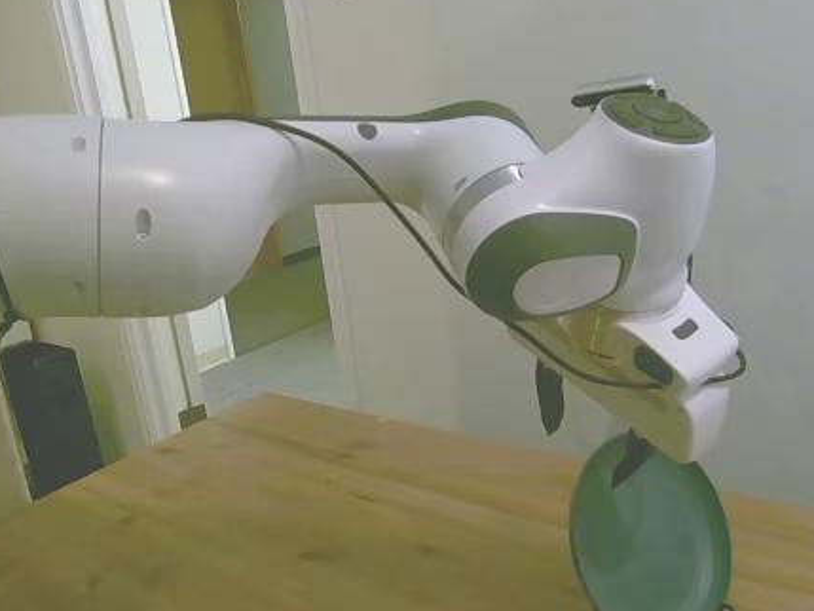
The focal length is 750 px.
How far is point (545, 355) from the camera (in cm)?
64.7
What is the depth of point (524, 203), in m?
0.451
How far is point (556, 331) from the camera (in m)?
0.623
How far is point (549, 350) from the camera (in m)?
0.639
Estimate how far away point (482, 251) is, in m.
0.455
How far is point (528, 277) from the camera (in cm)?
45.5
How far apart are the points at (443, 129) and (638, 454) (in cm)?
31.0
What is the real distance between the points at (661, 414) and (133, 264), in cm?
39.6
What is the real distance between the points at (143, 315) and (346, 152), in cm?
18.0
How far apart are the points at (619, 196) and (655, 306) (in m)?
0.104
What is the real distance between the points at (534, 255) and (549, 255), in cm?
0.9
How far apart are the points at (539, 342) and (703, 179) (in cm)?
22.3
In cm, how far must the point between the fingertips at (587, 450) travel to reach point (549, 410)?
5.1
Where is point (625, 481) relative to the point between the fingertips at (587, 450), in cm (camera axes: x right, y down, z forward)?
1.9, 1.7, -4.8
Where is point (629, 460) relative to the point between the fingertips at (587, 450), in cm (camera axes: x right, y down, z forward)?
1.6, -0.4, -6.5
